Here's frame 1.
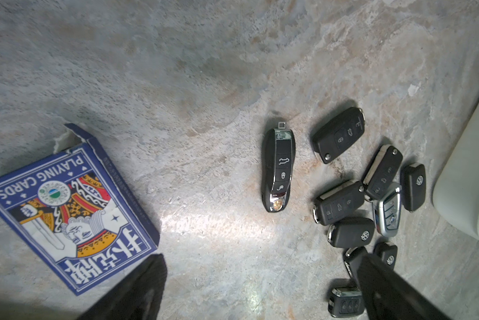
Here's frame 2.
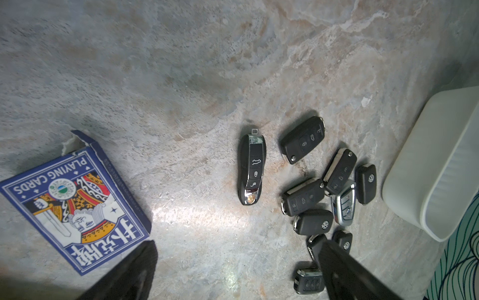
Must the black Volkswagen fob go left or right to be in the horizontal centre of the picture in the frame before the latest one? Left.
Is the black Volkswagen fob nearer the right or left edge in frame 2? Right.
